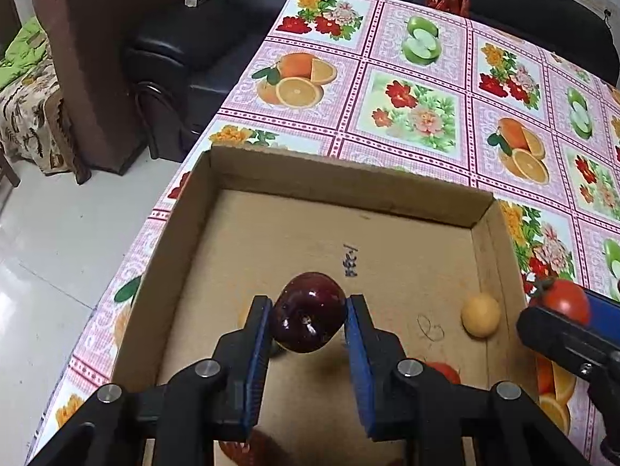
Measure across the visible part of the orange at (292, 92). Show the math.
True size ≈ 4.5 cm
Opposite edges: (275, 92), (323, 92)
Size in pixels = 323 - 275 = 48 px
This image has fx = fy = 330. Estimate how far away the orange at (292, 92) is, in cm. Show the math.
Distance from the camera = focal length × true size / size in pixels = 330 × 4.5 / 48 = 30.9 cm
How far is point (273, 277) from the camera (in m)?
0.195
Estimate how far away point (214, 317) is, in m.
0.177
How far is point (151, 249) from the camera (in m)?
0.207
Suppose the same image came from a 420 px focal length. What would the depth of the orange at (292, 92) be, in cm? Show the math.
Distance from the camera = focal length × true size / size in pixels = 420 × 4.5 / 48 = 39.4 cm
